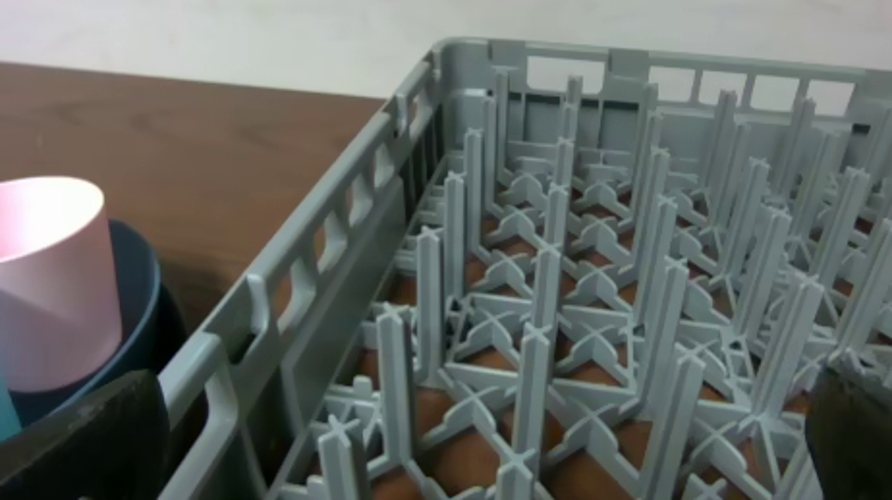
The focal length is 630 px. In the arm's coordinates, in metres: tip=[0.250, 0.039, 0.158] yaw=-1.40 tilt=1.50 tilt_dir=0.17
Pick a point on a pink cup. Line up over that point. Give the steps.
Pink cup: pixel (20, 282)
Spot straight below the gripper: below the picture
Gap right in the picture ≈ -0.190 m
Gap up in the picture ≈ 0.134 m
Picture right, in the arm's axes = (cos(yaw), sin(yaw)) = (cos(-1.40), sin(-1.40)) = (0.170, -0.985)
Picture up, in the arm's axes = (-sin(yaw), cos(yaw)) = (0.985, 0.170)
Move = gap right * picture right + gap up * picture up = -0.190 * (0.170, -0.985) + 0.134 * (0.985, 0.170) = (0.100, 0.210) m
Target = tip + move = (0.250, 0.039) + (0.100, 0.210) = (0.350, 0.249) m
Distance to move = sqrt(0.100^2 + 0.210^2) = 0.233 m
Lined up to begin with (within 0.02 m)? 0.233 >= 0.02, so no
